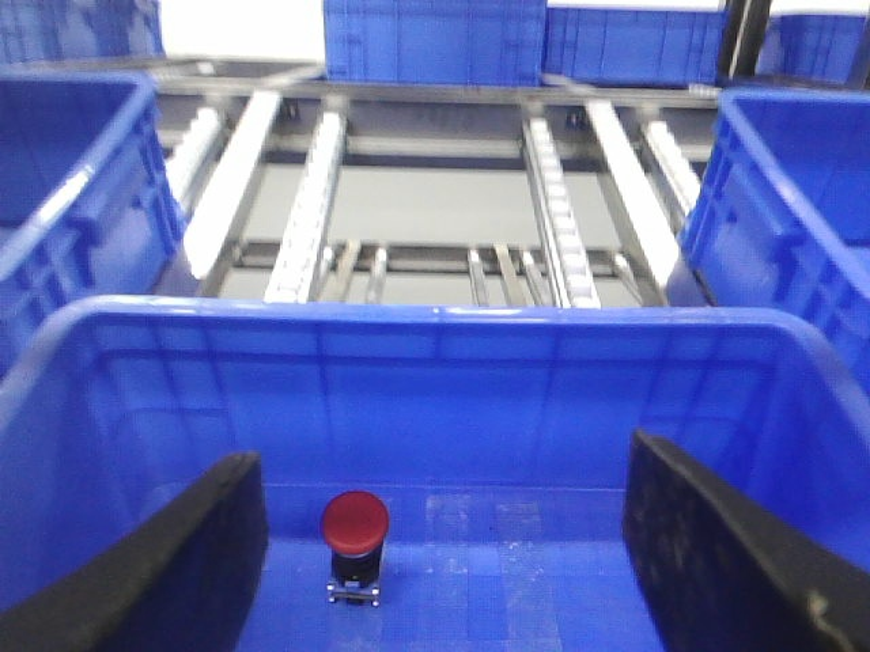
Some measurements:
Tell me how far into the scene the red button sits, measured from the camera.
Around 37.7 centimetres
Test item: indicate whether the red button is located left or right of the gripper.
Left
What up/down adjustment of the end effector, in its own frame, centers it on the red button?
17.3 centimetres down
